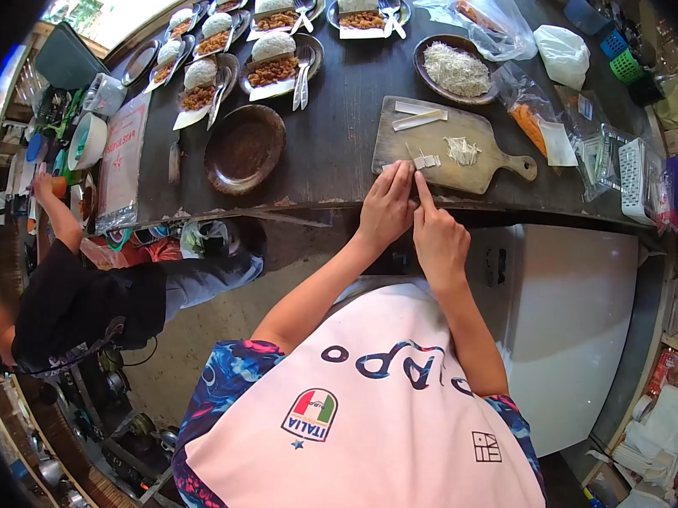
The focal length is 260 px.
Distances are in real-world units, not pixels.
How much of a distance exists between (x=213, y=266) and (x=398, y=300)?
100.5cm

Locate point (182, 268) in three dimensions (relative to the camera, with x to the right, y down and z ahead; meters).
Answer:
(-0.628, 0.053, 0.906)

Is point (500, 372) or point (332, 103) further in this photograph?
point (332, 103)

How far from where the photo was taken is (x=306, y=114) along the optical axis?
45.5 cm

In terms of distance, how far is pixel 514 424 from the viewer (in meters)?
0.24

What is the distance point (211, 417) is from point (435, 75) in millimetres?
620

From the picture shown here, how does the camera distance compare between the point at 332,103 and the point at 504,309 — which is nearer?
the point at 332,103

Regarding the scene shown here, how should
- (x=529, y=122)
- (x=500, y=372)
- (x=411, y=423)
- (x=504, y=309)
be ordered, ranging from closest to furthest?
(x=411, y=423) < (x=500, y=372) < (x=529, y=122) < (x=504, y=309)

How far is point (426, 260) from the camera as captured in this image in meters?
0.37

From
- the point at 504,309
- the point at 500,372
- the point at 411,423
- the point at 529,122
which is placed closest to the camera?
the point at 411,423

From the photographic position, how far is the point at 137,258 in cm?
140.3

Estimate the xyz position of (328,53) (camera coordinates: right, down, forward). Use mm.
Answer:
(-28, -433, 437)

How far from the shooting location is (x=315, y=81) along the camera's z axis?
44.8cm

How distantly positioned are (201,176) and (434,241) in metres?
0.48

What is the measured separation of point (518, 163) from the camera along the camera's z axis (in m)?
0.39

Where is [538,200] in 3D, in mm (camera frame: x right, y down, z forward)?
(393, -113, 399)

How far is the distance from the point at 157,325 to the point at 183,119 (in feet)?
2.18

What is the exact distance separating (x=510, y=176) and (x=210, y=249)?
127.6cm

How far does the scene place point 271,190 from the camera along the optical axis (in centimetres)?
48.1

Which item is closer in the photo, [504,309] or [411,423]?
[411,423]

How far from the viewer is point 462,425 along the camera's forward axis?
0.651 ft

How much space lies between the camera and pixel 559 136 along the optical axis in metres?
0.36

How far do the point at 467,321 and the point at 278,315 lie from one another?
29.6 centimetres
